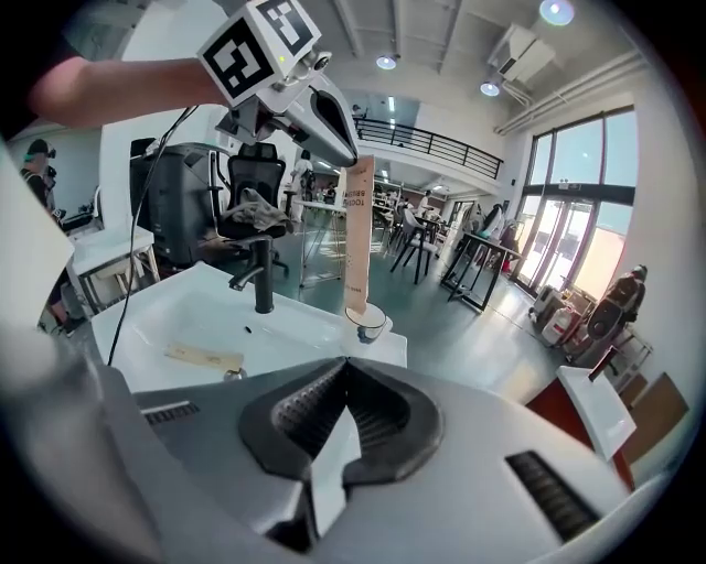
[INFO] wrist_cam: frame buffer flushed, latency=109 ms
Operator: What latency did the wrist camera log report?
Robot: 109 ms
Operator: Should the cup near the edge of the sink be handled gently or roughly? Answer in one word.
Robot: Gently
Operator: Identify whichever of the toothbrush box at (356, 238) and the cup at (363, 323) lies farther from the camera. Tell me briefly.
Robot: It's the cup.
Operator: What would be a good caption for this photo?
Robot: A hand-held gripper holds a slim tan package above a cup on a white sink in a bright, open workspace.
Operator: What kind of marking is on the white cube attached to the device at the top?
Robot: Black-and-white square marker patterns
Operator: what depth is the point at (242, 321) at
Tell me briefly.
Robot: About 0.346 m from the camera.
